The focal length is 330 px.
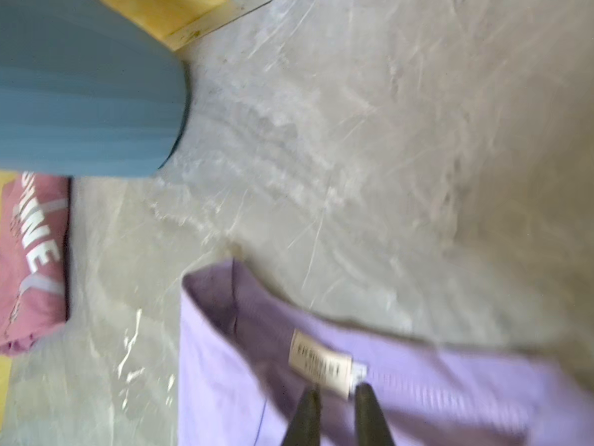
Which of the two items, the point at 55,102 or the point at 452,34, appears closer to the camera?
the point at 452,34

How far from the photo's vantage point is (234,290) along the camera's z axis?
0.695ft

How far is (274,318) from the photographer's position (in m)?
0.192

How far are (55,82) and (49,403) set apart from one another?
359mm

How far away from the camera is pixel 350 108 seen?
0.175 m

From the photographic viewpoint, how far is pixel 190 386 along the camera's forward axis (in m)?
0.203

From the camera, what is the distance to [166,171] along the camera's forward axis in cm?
29.3

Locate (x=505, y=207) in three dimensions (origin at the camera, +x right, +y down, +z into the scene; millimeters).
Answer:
(80, -6, 122)

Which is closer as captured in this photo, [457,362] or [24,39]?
[457,362]

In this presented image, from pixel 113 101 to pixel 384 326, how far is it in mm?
213

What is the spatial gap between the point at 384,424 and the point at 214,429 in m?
0.145

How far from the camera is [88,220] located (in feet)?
1.288

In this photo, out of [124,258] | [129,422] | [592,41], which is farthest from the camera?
[124,258]

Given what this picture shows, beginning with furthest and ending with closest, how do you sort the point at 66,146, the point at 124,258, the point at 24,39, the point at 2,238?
the point at 2,238 → the point at 124,258 → the point at 66,146 → the point at 24,39

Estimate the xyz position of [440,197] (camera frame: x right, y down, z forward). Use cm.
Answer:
(6.2, -1.0, 13.8)

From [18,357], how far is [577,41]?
666 mm

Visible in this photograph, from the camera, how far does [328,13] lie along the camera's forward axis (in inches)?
7.65

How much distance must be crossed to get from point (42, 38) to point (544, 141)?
0.251 meters

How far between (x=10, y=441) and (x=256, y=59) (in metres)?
0.563

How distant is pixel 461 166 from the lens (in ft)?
0.440

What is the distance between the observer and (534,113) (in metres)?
0.118

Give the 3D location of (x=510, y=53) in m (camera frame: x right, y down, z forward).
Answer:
(0.086, -0.064, 0.126)

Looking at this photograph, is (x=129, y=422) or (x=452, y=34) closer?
(x=452, y=34)
